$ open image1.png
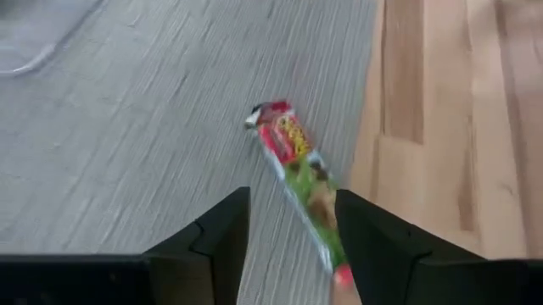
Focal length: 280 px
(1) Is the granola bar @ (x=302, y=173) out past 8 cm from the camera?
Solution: yes
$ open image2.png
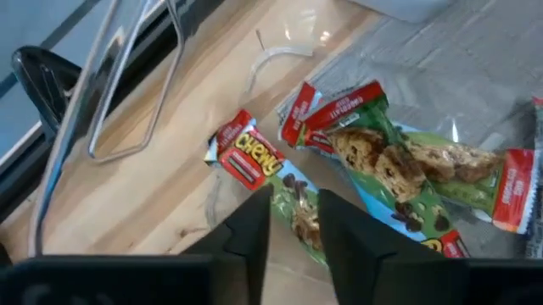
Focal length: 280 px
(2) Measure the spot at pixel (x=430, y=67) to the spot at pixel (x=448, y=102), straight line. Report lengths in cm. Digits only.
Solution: 2.8
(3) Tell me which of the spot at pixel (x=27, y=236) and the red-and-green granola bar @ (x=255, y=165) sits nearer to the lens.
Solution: red-and-green granola bar @ (x=255, y=165)
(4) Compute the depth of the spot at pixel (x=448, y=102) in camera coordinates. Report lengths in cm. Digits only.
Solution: 17.9
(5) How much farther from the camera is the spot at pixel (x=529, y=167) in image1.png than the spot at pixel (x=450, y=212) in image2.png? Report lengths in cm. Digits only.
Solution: 9.9
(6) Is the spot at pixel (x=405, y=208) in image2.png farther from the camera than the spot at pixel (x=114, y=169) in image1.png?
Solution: no
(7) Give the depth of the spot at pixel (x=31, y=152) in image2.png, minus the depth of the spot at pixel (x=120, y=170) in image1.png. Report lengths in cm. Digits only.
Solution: 3.9
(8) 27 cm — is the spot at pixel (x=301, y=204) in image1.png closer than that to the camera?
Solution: yes
